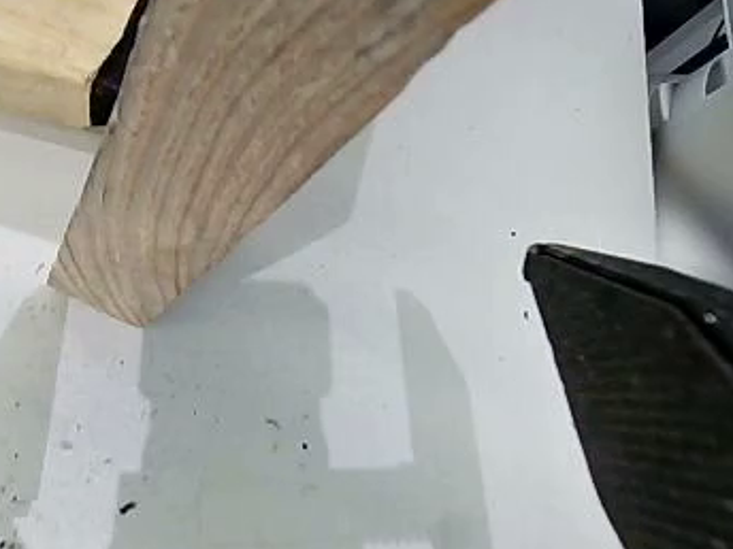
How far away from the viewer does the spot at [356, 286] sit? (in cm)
16.8 cm
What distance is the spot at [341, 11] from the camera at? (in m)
0.065 m
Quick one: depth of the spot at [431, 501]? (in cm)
15.6 cm
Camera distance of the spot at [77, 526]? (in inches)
4.8 in
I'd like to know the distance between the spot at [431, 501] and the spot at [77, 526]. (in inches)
3.1 in
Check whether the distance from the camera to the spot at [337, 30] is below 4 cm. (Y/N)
N
